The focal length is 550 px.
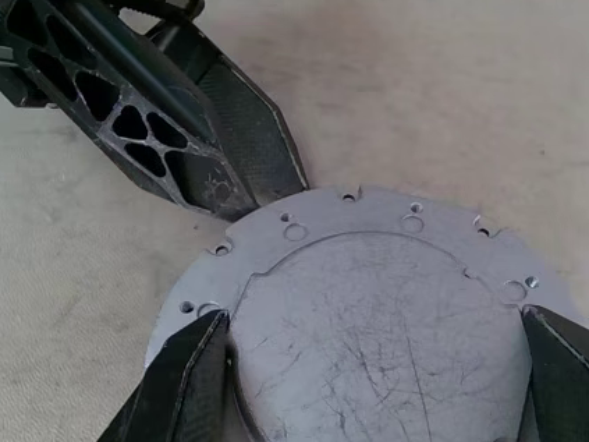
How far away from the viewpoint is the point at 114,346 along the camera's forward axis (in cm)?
15.7

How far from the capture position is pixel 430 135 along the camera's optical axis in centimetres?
20.2

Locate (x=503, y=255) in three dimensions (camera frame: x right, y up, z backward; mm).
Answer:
(44, -7, -114)

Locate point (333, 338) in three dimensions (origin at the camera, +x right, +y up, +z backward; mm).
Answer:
(7, -22, -101)

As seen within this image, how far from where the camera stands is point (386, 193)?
0.125 metres

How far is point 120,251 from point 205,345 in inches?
3.71

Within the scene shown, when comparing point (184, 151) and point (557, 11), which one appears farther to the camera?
point (557, 11)

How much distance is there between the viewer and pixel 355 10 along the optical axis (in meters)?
0.246

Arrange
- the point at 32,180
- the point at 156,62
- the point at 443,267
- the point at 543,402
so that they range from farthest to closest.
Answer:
the point at 32,180
the point at 156,62
the point at 443,267
the point at 543,402

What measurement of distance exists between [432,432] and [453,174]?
11.8 cm

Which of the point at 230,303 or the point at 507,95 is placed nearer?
the point at 230,303

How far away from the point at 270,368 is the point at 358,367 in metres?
0.016

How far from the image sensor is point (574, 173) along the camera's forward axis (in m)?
0.190

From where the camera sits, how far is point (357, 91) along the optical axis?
0.710 ft

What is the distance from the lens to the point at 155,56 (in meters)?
0.132

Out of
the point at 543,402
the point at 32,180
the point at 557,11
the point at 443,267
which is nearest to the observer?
the point at 543,402

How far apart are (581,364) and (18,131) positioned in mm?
202

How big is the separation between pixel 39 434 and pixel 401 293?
0.104m

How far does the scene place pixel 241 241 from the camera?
119 millimetres

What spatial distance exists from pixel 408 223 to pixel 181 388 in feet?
0.205

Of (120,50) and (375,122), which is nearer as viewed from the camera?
(120,50)

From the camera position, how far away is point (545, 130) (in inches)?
7.94

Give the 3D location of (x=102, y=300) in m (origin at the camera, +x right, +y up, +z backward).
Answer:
(-0.057, -0.024, -0.166)
